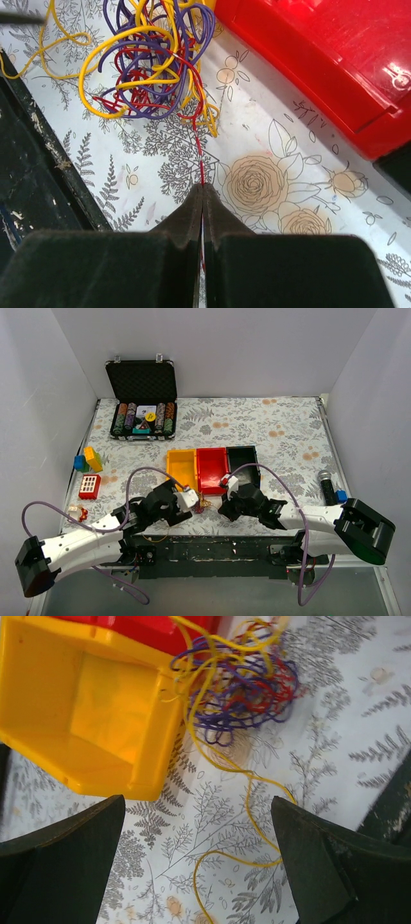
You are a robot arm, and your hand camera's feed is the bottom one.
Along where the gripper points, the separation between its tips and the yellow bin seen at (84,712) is 15.9cm.
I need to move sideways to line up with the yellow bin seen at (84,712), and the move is 13.6cm left.
